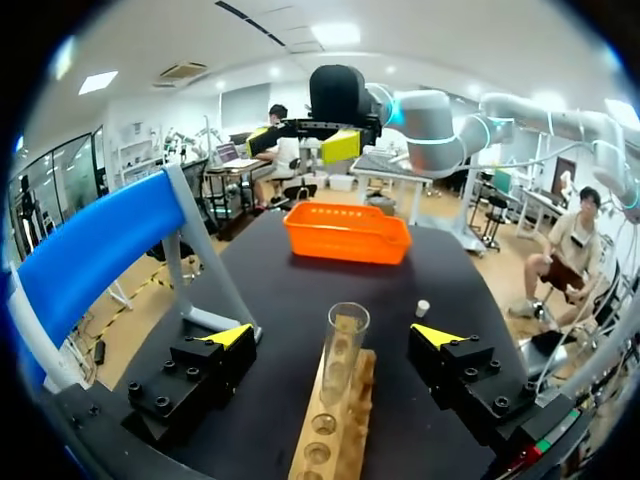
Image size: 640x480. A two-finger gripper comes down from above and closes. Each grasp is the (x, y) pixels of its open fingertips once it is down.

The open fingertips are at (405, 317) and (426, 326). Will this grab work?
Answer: No

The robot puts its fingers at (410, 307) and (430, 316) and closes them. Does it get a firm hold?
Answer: Yes

